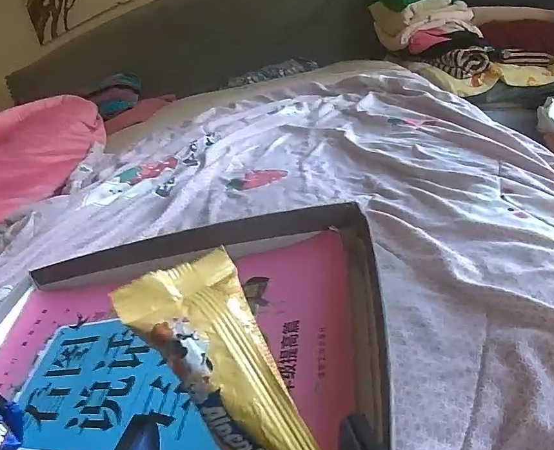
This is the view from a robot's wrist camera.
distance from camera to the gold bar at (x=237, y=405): 0.09 m
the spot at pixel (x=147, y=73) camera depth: 2.00 m
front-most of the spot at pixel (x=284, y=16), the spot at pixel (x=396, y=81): the spot at pixel (x=396, y=81)
